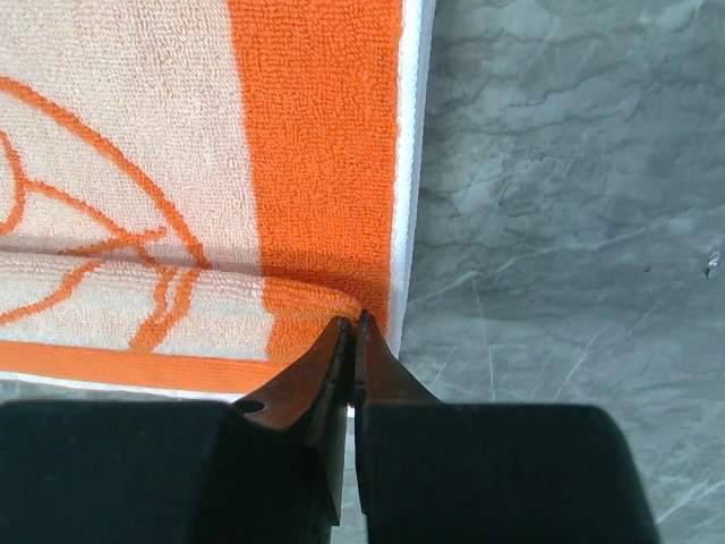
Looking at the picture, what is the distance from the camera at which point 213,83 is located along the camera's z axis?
14.7cm

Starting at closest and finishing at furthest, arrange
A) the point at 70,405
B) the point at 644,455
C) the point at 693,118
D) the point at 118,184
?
the point at 70,405, the point at 693,118, the point at 118,184, the point at 644,455

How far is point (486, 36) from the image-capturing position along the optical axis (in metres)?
0.137

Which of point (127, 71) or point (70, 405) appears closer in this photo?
point (70, 405)

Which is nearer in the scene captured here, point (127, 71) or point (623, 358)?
point (127, 71)

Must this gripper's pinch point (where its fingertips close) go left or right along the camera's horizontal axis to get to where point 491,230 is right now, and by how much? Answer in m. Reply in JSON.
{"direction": "right", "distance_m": 0.049}

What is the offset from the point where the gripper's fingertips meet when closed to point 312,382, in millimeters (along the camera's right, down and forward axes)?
(-6, 4, -61)

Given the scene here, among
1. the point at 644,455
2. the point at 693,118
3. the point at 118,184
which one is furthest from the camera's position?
the point at 644,455

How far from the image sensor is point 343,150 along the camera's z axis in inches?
5.87

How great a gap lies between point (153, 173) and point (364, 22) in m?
0.092

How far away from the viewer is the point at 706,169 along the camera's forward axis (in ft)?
0.476

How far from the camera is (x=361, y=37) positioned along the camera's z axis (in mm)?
134

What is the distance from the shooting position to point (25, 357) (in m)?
0.193

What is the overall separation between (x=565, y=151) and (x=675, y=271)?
0.203ft

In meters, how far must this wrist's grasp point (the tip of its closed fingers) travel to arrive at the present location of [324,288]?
0.022

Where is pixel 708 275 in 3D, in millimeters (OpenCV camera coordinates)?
(121, 2, 159)

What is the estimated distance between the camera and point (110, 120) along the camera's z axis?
156 millimetres

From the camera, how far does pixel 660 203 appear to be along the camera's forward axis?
0.495 feet

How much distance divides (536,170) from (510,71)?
0.033 m

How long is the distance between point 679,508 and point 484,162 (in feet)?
0.619

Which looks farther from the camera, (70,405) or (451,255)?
(451,255)

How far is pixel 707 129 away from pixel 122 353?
0.228 meters

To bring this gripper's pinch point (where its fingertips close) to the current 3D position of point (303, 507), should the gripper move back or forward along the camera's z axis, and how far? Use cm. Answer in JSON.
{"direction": "back", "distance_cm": 8.5}

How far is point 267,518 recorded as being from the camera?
50mm

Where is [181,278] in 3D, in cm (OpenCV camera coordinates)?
(-7.3, 0.3, 17.0)

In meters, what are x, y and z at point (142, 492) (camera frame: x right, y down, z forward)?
(-0.016, 0.015, 0.030)

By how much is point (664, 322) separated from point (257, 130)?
0.166 metres
